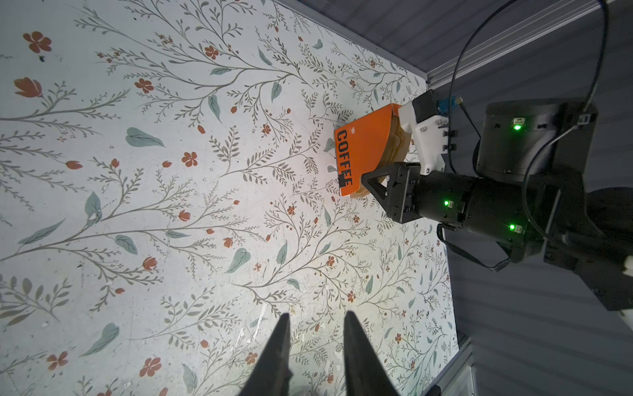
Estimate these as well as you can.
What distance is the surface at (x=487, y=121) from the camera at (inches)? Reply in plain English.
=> Looks like 8.0 inches.
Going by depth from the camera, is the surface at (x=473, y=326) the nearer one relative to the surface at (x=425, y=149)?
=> No.
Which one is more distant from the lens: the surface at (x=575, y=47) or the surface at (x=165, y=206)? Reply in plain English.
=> The more distant is the surface at (x=575, y=47).
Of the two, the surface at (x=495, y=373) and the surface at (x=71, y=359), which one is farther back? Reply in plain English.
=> Probably the surface at (x=495, y=373).
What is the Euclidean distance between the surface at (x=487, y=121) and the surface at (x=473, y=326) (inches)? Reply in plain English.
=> Roughly 26.5 inches in a straight line.
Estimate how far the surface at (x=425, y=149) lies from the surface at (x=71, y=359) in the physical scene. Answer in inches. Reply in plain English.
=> roughly 15.7 inches
